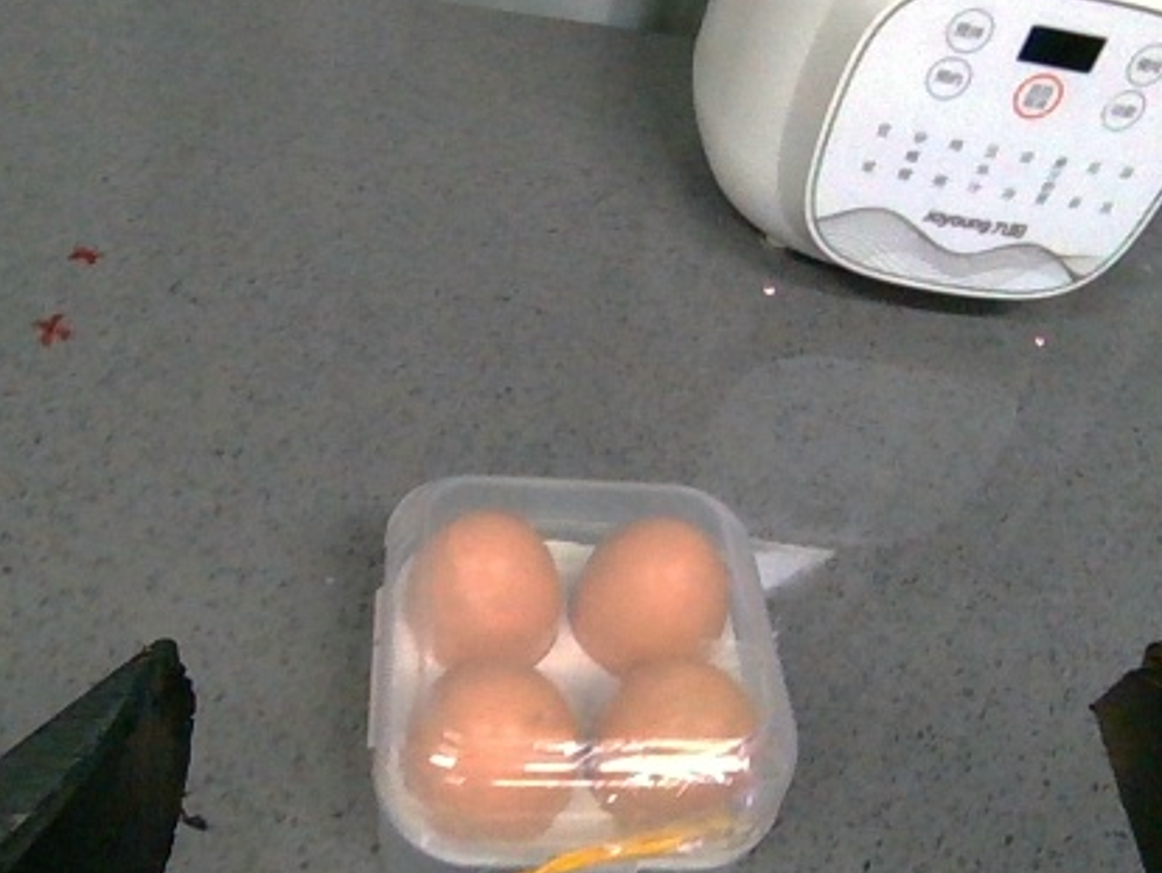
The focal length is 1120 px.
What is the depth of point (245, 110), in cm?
54.2
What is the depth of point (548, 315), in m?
0.46
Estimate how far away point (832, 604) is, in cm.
37.4
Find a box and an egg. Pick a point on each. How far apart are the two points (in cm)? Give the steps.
Box: pixel (582, 705), depth ≈ 26.9 cm
Egg: pixel (649, 602), depth ≈ 28.9 cm
Gap in the image plane ≈ 2.9 cm
Depth gap = 28.9 - 26.9 = 2.0 cm
Distance = √(gap in the image plane² + depth gap²) = √(2.9² + 2.0²) = 3.5 cm
